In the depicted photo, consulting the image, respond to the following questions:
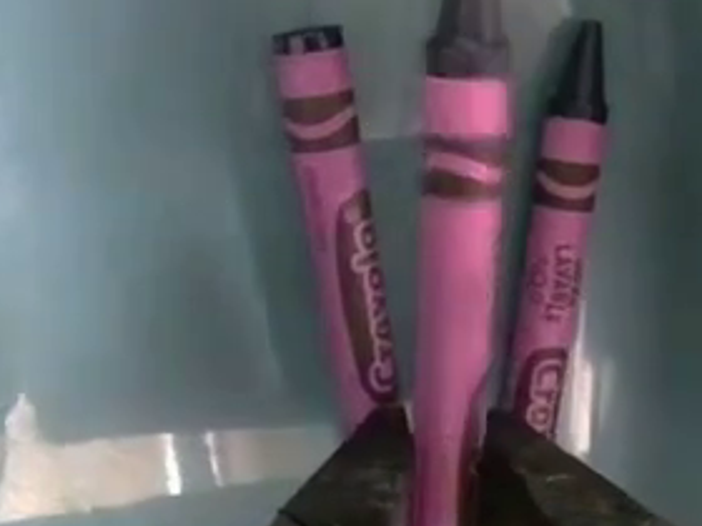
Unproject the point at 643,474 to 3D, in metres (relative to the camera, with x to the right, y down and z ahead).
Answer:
(0.046, 0.033, 0.123)

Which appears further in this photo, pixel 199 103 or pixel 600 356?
pixel 600 356

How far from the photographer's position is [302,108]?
95 mm

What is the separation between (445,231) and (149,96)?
0.128 feet

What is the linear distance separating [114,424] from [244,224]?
0.031 meters

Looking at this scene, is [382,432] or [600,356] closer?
[382,432]

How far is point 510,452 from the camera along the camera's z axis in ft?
0.293

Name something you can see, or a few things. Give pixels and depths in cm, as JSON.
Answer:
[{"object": "purple crayon", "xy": [447, 249], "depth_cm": 8.7}]

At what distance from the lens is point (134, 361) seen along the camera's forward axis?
105mm

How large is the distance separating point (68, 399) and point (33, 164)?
30mm

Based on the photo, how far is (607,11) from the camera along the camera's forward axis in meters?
0.105

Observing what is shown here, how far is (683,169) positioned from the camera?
106 mm

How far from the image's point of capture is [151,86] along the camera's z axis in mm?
98

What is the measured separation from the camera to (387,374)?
0.101 metres

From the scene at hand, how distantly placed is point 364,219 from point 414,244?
0.012 m

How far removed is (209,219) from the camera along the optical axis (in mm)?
103

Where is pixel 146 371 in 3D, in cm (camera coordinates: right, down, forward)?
(-2.6, 1.4, 10.5)
